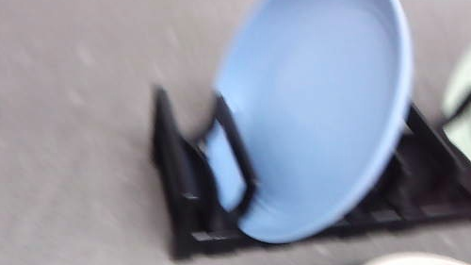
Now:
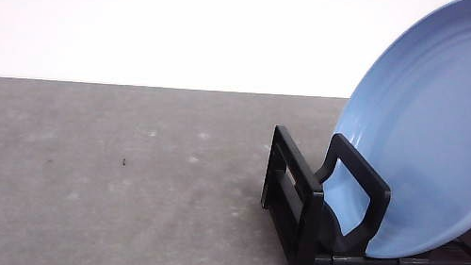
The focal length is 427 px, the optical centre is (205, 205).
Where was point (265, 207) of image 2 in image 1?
[154, 165]
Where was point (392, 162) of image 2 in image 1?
[272, 128]
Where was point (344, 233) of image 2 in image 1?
[222, 203]
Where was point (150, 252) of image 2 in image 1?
[34, 241]
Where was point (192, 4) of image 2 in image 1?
out of view
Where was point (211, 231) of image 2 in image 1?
[98, 204]
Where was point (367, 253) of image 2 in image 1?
[242, 229]
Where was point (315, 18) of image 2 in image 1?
out of view
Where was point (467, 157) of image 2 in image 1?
[332, 151]
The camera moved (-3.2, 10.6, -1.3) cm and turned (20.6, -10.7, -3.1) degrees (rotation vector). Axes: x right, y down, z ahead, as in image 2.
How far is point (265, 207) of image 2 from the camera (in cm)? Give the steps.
Match in image 1: (154, 165)
Lens distortion: small
Without the rotation = (154, 165) rotated by (-20.6, 10.7, 3.1) degrees = (233, 321)
Parallax in y = 321 - 207 = 114 px
Pixels from centre = 321 - 205 = 116 px
Depth = (focal length × move down - pixels from centre × move ahead) / parallax = (427 × 10.6 - 116 × (-1.3)) / 114 = (4526.2 - (-150.8)) / 114 = 4677 / 114 = 41.0 cm
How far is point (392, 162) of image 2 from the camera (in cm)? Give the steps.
Match in image 1: (272, 128)
Lens distortion: small
Without the rotation = (272, 128) rotated by (-20.6, 10.7, 3.1) degrees = (358, 290)
Parallax in y = 290 - 162 = 128 px
Pixels from centre = 290 - 205 = 85 px
Depth = (focal length × move down - pixels from centre × move ahead) / parallax = (427 × 10.6 - 85 × (-1.3)) / 128 = (4526.2 - (-110.5)) / 128 = 4636.7 / 128 = 36.2 cm
